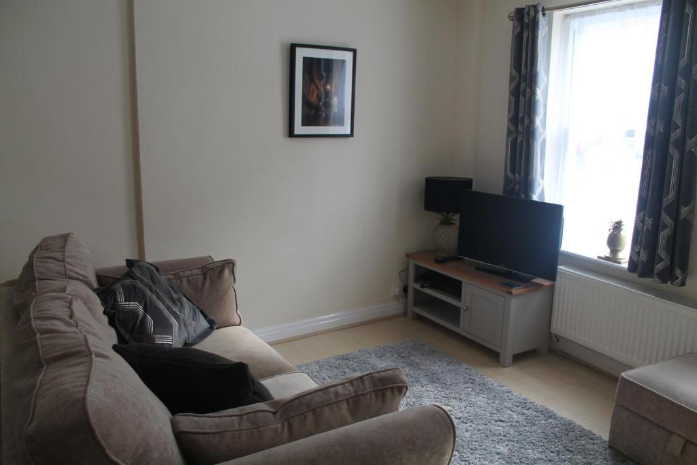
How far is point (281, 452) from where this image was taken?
1339 millimetres

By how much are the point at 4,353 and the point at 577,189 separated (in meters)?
3.28

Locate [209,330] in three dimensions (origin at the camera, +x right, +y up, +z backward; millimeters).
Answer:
(-671, -475, -2811)

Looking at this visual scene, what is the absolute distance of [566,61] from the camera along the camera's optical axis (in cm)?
366

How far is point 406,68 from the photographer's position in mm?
4184

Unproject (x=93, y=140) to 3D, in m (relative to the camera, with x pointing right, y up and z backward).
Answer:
(-1.40, 0.50, -3.18)

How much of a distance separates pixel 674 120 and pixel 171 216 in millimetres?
2784

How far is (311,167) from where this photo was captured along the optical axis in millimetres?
3900

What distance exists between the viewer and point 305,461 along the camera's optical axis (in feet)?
4.33

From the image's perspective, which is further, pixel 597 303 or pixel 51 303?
pixel 597 303

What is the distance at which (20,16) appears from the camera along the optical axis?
9.51 feet

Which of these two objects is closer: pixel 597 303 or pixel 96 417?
pixel 96 417

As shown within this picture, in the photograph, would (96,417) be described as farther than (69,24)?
No

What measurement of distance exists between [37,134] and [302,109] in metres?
1.54

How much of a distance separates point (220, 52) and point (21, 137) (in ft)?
3.88

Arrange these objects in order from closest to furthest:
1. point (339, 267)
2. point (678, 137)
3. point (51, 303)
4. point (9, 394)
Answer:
point (9, 394) < point (51, 303) < point (678, 137) < point (339, 267)

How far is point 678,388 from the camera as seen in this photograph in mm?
2508

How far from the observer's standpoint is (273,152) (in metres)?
3.74

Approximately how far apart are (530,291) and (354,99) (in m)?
1.71

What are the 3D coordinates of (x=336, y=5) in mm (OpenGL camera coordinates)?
(-78, 1485, -3789)

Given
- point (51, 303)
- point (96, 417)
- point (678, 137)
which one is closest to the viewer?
point (96, 417)

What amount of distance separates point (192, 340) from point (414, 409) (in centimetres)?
142

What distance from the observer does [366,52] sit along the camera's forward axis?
398 centimetres
